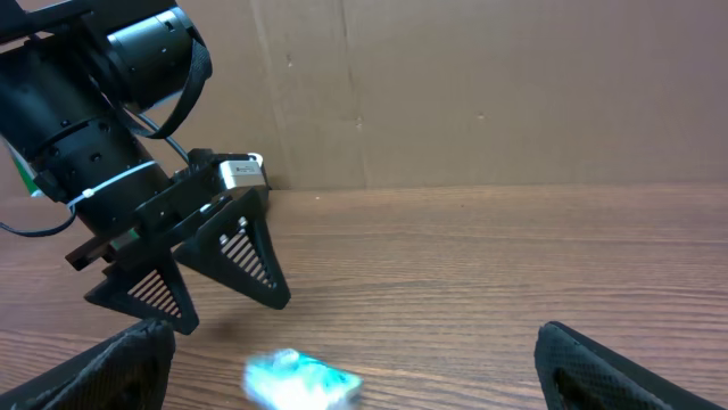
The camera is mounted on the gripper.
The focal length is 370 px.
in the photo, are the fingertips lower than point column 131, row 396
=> no
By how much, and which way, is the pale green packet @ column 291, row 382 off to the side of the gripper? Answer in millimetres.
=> left 52mm
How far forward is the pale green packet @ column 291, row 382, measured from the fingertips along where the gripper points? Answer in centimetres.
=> about 12cm
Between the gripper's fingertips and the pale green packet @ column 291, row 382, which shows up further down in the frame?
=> the pale green packet @ column 291, row 382
